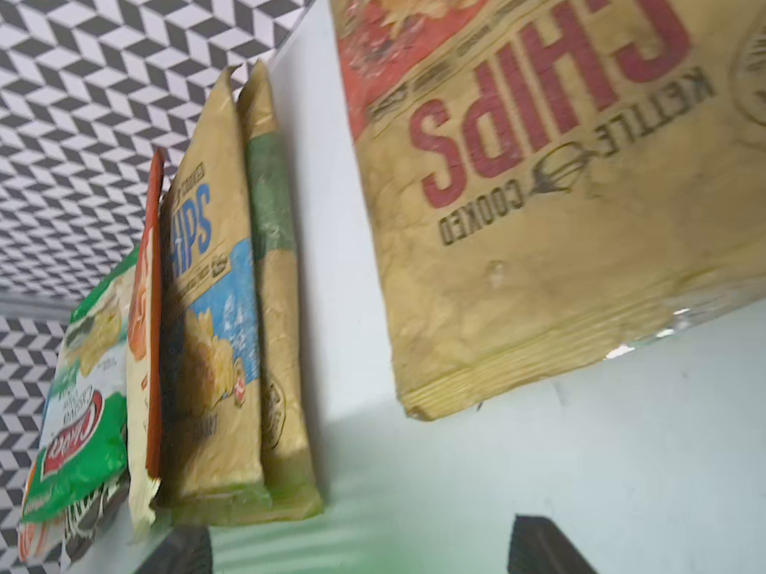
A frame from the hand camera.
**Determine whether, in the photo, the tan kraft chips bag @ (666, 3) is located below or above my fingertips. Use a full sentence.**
The tan kraft chips bag @ (666, 3) appears above the fingertips in the photo.

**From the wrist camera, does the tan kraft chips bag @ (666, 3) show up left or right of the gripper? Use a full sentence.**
To grasp the tan kraft chips bag @ (666, 3), the jaws have to slide right.

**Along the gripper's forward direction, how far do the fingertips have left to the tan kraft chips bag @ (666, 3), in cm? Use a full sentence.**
The tan kraft chips bag @ (666, 3) lies ahead of the gripper tips, along the gripper axis, by 12.2 cm.

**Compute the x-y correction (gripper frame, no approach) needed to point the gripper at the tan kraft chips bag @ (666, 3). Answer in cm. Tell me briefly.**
Move 11.3 cm right and 8.5 cm up.

